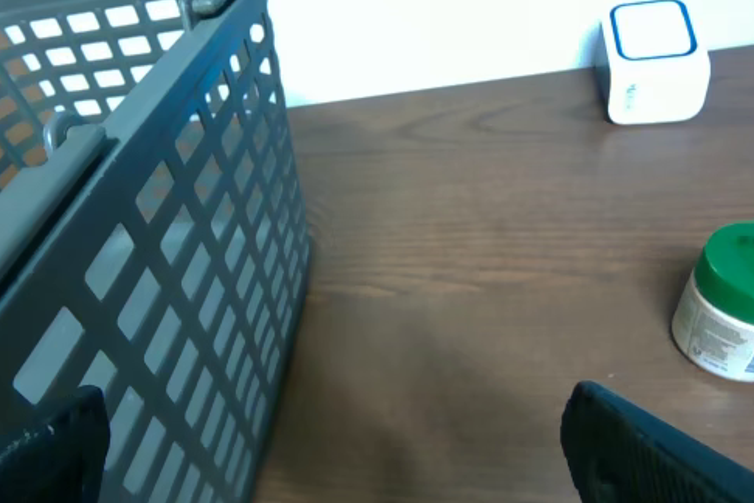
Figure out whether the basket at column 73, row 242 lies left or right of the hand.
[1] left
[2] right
1
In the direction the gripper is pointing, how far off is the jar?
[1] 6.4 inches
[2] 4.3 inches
1
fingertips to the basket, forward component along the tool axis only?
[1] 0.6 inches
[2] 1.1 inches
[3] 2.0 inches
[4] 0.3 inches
3
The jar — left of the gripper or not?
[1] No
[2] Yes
1
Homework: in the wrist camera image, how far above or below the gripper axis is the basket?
up 0.4 inches
